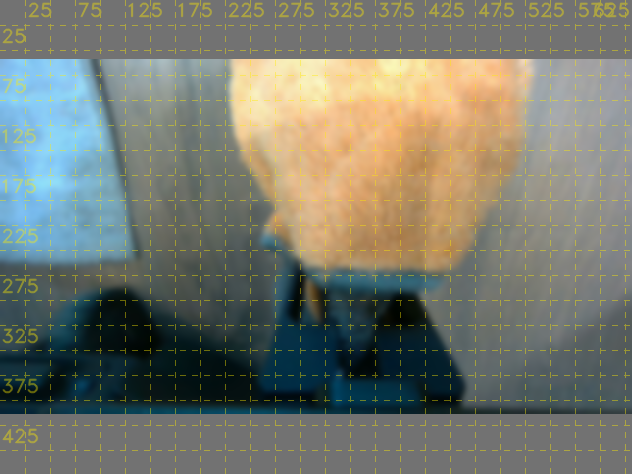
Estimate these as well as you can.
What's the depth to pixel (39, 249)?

474 mm

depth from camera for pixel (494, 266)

486 mm

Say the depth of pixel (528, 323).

524 mm

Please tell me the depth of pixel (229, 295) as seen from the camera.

516 mm

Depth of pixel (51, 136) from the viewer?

420 mm

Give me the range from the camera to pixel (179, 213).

468 mm

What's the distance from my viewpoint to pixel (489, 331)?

531 mm

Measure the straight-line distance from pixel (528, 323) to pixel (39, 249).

784 mm

